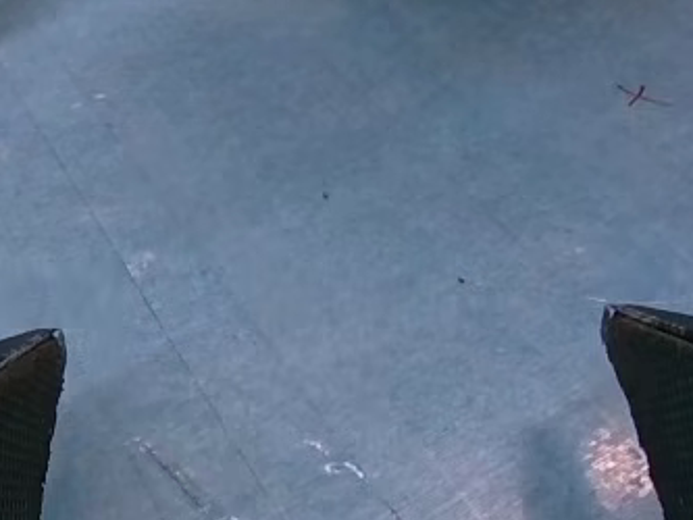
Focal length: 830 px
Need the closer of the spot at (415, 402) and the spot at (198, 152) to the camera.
The spot at (415, 402)

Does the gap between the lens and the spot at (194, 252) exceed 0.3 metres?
No

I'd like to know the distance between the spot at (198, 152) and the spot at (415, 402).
0.061 metres

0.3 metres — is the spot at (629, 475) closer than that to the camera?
Yes

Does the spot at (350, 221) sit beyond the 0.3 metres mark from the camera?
No

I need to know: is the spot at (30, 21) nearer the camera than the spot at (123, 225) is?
No

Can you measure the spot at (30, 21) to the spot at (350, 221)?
0.087 metres

